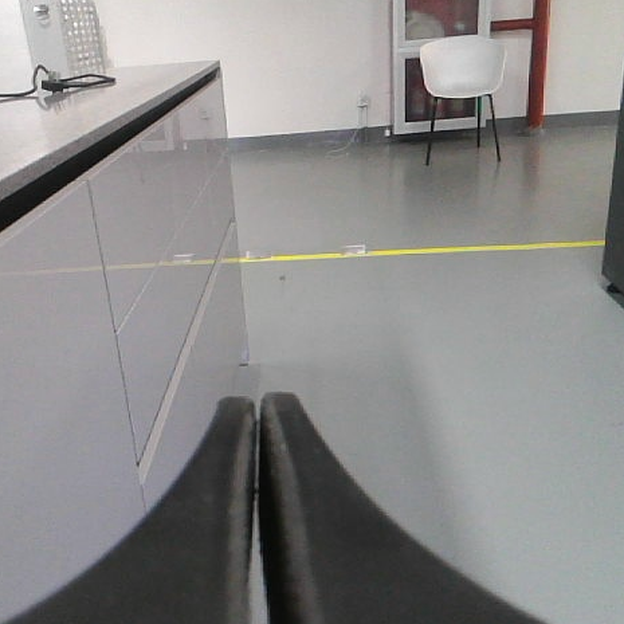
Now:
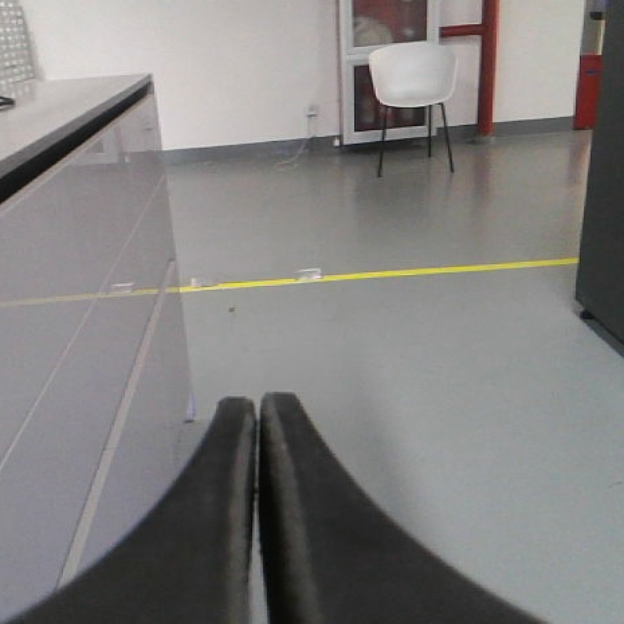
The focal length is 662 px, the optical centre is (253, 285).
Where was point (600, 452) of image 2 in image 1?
[609, 400]
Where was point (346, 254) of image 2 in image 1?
[391, 233]
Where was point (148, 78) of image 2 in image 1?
[216, 64]
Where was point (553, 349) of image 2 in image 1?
[578, 317]
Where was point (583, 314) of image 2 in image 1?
[609, 288]
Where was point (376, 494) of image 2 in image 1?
[404, 426]
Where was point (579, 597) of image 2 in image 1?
[574, 507]
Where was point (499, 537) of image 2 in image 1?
[510, 461]
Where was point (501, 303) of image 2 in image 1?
[533, 278]
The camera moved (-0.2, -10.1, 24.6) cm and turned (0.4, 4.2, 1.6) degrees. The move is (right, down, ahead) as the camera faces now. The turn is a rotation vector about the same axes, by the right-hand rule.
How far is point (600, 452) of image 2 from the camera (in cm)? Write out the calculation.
In image 1: (609, 400)
Lens distortion: small
With the camera's turn undone = (609, 400) rotated by (-0.4, -4.2, -1.6) degrees = (552, 392)
Shift in y = 392 - 452 = -60 px
Pixels from centre = 392 - 285 = 107 px
Depth = (focal length * move down - pixels from centre * move ahead) / shift = (662 * (-10.1) - 107 * 24.6) / (-60) = (-6686.2 - 2632.2) / (-60) = -9318.4 / (-60) = 155.3 cm
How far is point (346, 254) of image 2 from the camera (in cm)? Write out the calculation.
In image 1: (391, 233)
Lens distortion: small
With the camera's turn undone = (391, 233) rotated by (-0.4, -4.2, -1.6) degrees = (340, 235)
Shift in y = 235 - 254 = -19 px
Pixels from centre = 235 - 285 = -50 px
Depth = (focal length * move down - pixels from centre * move ahead) / shift = (662 * (-10.1) - (-50) * 24.6) / (-19) = (-6686.2 - (-1230)) / (-19) = -5456.2 / (-19) = 287.2 cm
